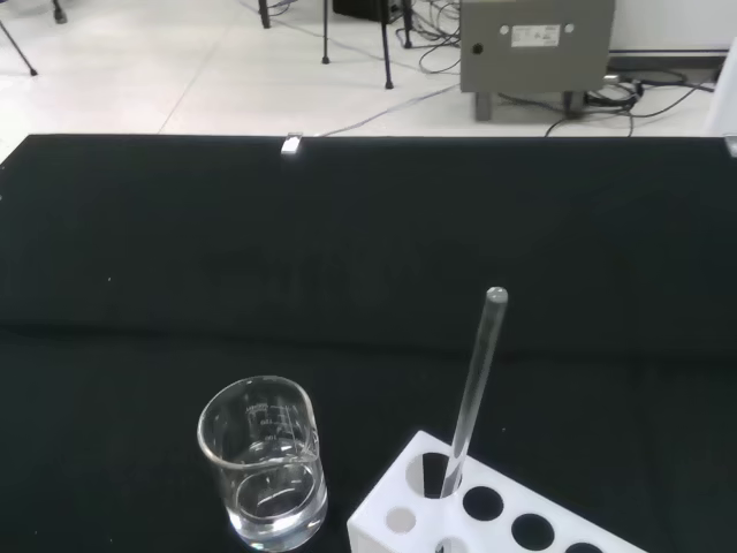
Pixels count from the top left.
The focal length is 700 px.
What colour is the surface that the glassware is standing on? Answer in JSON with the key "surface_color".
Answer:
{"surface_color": "black"}
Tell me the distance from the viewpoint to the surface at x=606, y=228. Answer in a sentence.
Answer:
Relative to the camera, the surface at x=606, y=228 sits at a depth of 68.4 cm.
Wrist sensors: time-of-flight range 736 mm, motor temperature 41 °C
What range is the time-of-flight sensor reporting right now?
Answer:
736 mm
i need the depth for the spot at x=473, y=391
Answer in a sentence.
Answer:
The camera is separated from the spot at x=473, y=391 by 30.6 cm.
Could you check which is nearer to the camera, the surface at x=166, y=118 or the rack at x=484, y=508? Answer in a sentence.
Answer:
Of the surface at x=166, y=118 and the rack at x=484, y=508, the lower depth value goes to the rack at x=484, y=508.
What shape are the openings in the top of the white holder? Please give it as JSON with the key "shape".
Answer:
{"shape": "round"}
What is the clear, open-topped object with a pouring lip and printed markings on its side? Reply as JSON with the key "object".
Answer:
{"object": "glass beaker"}
